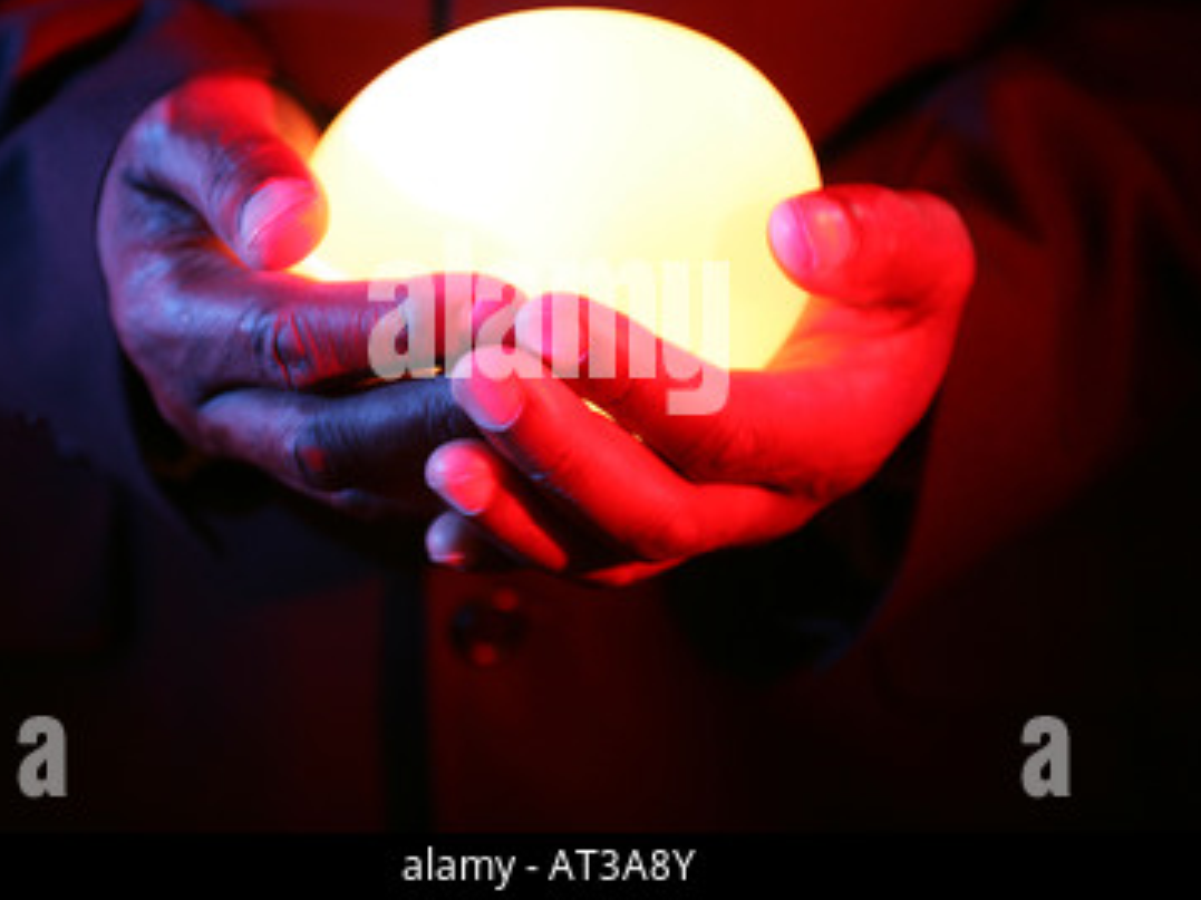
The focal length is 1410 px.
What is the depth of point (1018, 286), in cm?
53.1
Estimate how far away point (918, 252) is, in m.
0.46
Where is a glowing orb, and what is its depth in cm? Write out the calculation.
Location: (573, 175)
Opposite edges: (326, 135), (814, 189)
Apparent size = √((814 - 326)² + (189 - 135)²) = 491 px
True size ≈ 15.0 cm
Depth = focal length × true size / apparent size = 1410 × 15.0 / 491 = 43.1 cm
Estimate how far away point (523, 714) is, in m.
0.57
